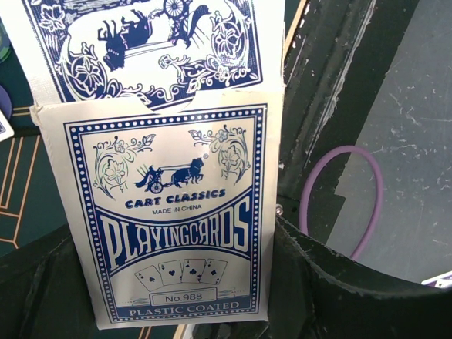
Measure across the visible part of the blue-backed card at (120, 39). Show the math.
Actual size: about 6.5 cm
Edges: (11, 39), (283, 39)
Size in pixels = 283 - 11 = 272 px
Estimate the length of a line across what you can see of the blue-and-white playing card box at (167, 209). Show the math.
Actual size: about 6.2 cm
Edges: (66, 215), (276, 203)
Size in pixels = sqrt((276 - 66)^2 + (215 - 203)^2) = 210 px
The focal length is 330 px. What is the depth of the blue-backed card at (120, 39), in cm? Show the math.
Depth = focal length * actual size / size in pixels = 330 * 6.5 / 272 = 7.9 cm
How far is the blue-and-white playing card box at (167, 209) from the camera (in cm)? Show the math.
Depth = focal length * actual size / size in pixels = 330 * 6.2 / 210 = 9.7 cm
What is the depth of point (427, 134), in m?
0.38
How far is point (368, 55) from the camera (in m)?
0.34
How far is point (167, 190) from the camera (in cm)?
9.5
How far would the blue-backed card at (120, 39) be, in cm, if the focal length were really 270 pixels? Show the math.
Depth = focal length * actual size / size in pixels = 270 * 6.5 / 272 = 6.5 cm
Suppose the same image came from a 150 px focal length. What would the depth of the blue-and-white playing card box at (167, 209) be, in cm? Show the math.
Depth = focal length * actual size / size in pixels = 150 * 6.2 / 210 = 4.4 cm
